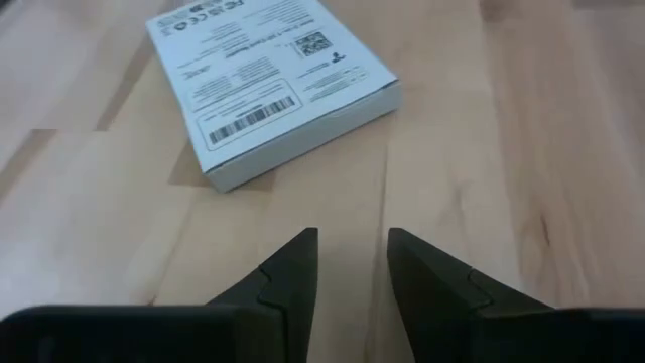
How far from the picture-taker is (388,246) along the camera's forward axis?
4.26 inches

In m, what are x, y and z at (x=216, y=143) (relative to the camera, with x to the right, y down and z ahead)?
(-0.040, -0.014, 0.121)

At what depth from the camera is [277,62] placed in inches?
5.46

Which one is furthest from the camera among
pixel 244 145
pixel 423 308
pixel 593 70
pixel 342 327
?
pixel 593 70

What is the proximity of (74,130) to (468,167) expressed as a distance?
172 millimetres

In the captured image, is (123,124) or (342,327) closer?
(342,327)

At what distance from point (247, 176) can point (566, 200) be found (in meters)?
0.115

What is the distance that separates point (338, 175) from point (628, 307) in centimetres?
9.7

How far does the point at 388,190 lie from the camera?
0.120m

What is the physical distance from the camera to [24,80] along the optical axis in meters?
0.174

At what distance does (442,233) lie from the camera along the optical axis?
111 millimetres

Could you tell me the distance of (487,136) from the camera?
0.130m

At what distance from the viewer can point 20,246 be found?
12.2cm

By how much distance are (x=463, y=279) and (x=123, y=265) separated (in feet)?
0.359

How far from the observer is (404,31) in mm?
167

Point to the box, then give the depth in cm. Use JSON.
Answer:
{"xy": [268, 86], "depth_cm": 13.2}

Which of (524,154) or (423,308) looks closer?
(423,308)

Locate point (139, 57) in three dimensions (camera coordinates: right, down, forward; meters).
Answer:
(-0.097, -0.066, 0.172)
